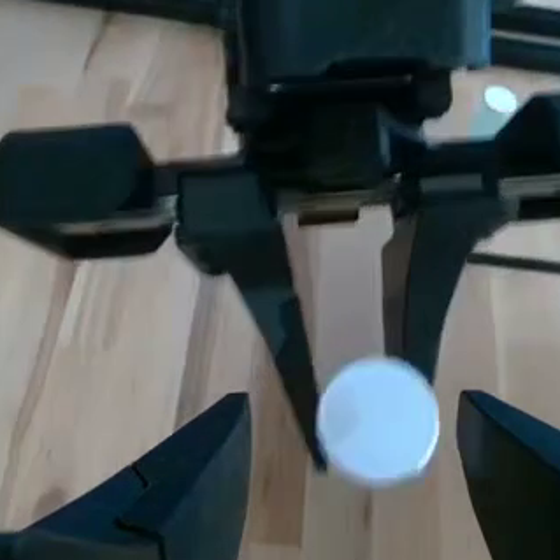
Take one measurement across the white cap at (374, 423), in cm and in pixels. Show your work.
Real span ≈ 2.9 cm
Opposite edges: (315, 423), (437, 423)
Span in the image = 437 − 315 = 122 px
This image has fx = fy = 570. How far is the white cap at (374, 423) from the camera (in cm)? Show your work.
Distance from the camera = focal length × real span ÷ span in the image = 570 × 2.9 ÷ 122 = 13.5 cm
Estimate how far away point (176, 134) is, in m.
0.470
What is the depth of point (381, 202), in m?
0.186
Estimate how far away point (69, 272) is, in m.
0.404
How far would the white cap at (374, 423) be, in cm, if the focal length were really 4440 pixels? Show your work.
Distance from the camera = focal length × real span ÷ span in the image = 4440 × 2.9 ÷ 122 = 105.5 cm
